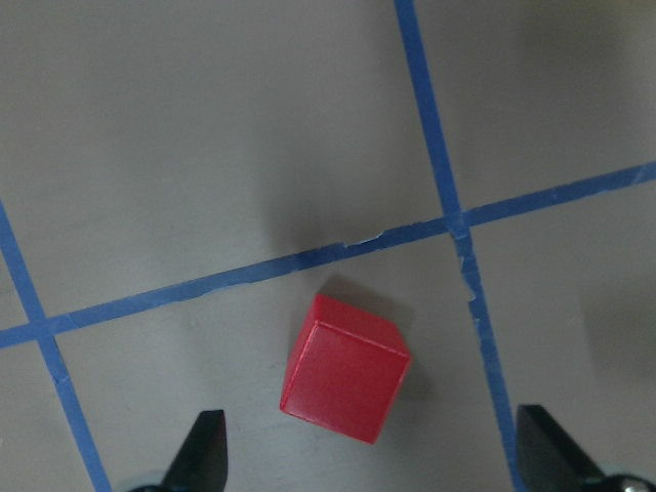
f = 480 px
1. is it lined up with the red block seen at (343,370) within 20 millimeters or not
Yep
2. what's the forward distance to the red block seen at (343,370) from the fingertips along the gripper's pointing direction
2.2 inches
